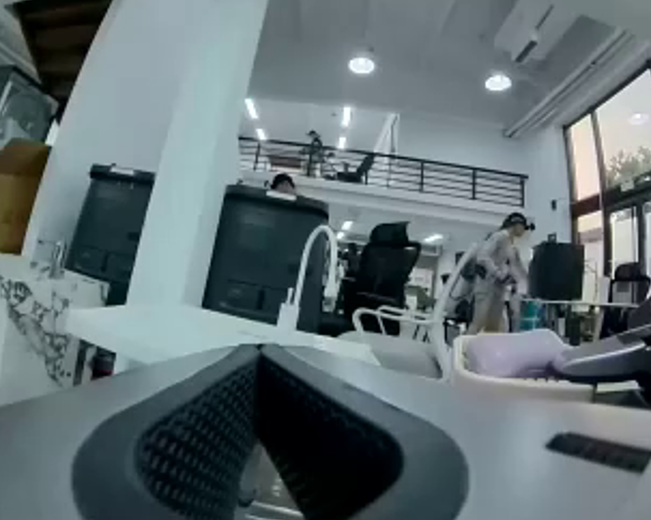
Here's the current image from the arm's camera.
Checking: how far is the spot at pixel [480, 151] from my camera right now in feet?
The spot at pixel [480, 151] sits about 23.1 feet away.

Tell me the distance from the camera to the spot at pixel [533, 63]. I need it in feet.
That's 17.8 feet.

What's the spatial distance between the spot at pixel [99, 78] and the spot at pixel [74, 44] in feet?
I get 4.4 feet.

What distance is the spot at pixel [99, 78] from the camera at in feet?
Its depth is about 4.4 feet.

